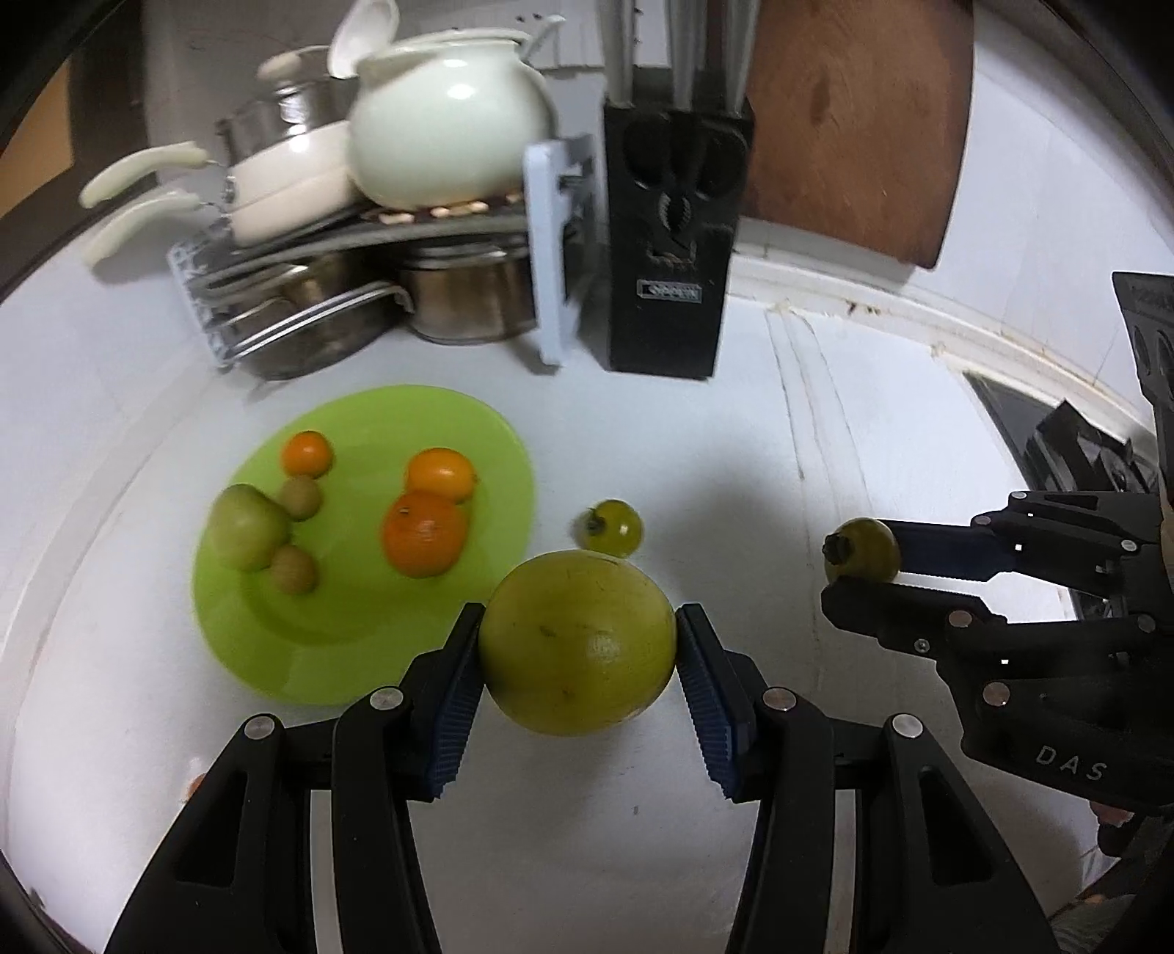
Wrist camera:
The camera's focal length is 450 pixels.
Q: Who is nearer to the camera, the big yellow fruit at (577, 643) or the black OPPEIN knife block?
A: The big yellow fruit
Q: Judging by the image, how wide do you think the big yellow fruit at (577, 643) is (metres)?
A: About 0.047 metres
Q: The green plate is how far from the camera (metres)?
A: About 0.187 metres
